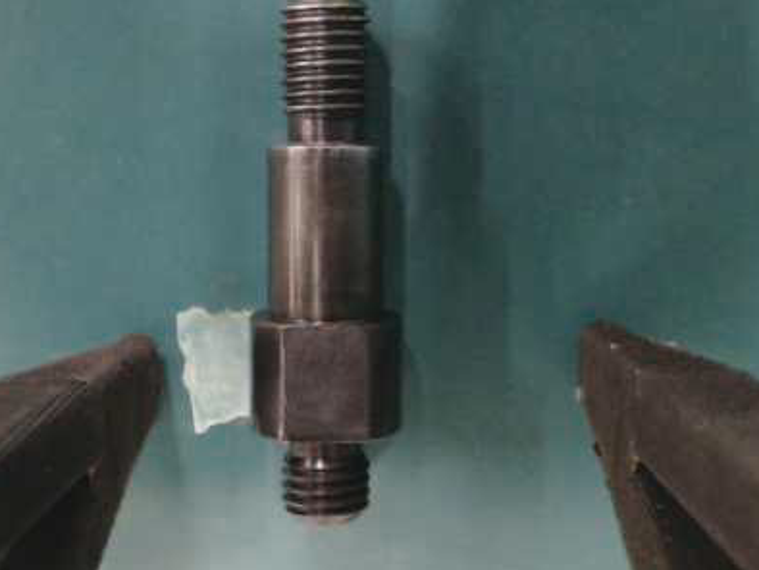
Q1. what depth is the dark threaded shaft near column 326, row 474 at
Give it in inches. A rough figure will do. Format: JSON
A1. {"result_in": 6}

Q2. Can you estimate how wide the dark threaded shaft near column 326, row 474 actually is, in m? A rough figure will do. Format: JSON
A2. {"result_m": 0.01}

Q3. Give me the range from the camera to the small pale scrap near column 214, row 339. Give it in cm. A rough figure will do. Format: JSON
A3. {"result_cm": 17}

